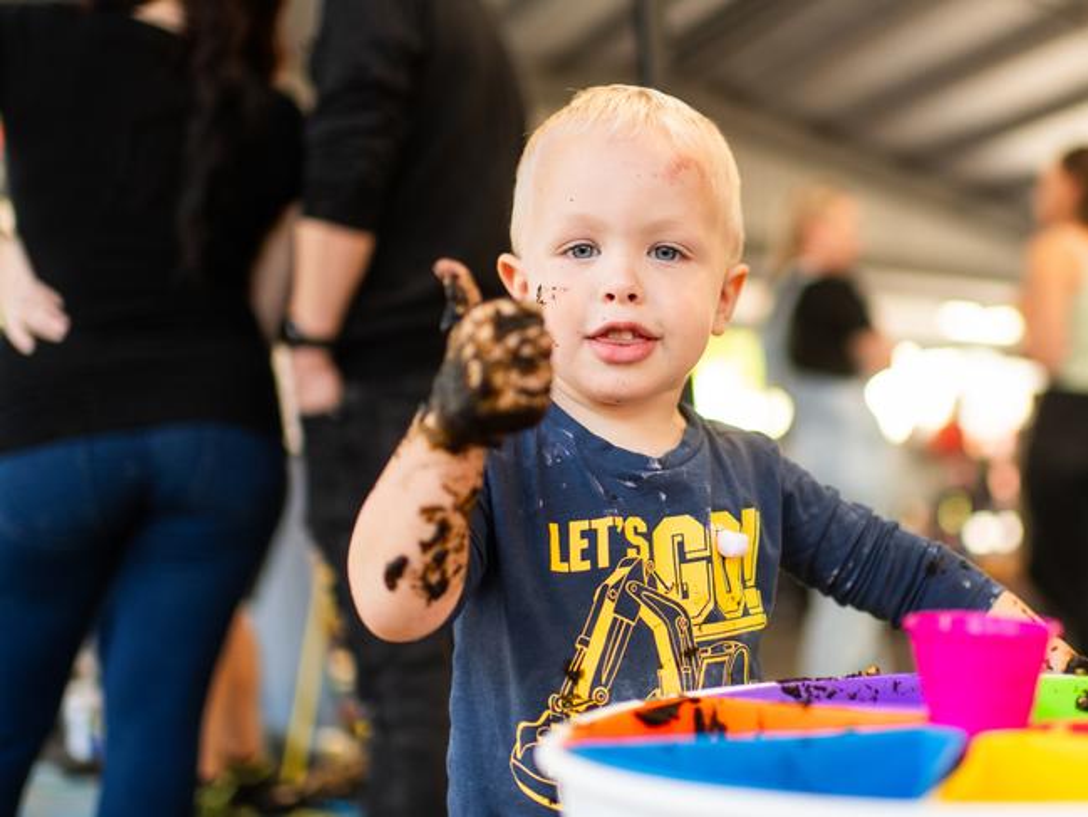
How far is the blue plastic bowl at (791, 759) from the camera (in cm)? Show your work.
Endpoints: (574, 754), (966, 736)
Real span ≈ 16.2 cm
Apparent span = √((966 − 574)² + (754 − 736)²) = 392 px
Focal length ≈ 1100 px
Distance from the camera = focal length × real span ÷ apparent span = 1100 × 16.2 ÷ 392 = 45.5 cm
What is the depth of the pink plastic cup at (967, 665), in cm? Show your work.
Endpoints: (904, 629), (1051, 629)
Real span ≈ 7.1 cm
Apparent span = 1051 − 904 = 147 px
Distance from the camera = focal length × real span ÷ apparent span = 1100 × 7.1 ÷ 147 = 53.1 cm
